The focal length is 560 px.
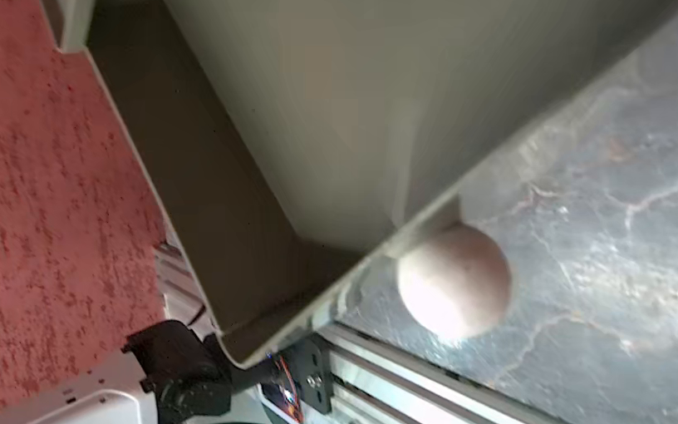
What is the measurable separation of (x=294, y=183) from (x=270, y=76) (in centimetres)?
4.6

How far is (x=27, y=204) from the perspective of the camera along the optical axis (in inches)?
27.39

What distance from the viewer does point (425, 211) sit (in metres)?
0.127

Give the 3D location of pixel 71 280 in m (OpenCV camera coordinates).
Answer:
(-0.388, 0.093, 0.750)

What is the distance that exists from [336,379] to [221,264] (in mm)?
324

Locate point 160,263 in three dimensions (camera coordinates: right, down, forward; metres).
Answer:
(-0.275, 0.073, 0.817)

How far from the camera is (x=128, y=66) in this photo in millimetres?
258

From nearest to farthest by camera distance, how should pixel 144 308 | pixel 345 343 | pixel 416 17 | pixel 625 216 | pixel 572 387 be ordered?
pixel 416 17
pixel 625 216
pixel 572 387
pixel 345 343
pixel 144 308

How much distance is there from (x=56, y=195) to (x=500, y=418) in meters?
0.610

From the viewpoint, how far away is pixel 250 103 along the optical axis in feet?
0.852

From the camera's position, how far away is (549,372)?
363 millimetres

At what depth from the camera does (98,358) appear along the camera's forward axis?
2.592ft

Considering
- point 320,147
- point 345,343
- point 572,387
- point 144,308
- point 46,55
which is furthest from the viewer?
point 144,308

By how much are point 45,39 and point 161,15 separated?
521mm

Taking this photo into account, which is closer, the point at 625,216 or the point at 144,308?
the point at 625,216

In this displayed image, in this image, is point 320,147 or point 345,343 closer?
point 320,147

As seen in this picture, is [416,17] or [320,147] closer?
[416,17]

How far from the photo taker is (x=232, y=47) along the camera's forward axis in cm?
25.6

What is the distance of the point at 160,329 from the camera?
522 millimetres

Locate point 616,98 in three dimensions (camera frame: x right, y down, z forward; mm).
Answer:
(125, -51, 297)

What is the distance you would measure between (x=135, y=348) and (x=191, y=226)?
31.5 cm

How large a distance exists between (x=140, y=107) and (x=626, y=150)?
23.1 cm

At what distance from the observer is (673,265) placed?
0.300 meters
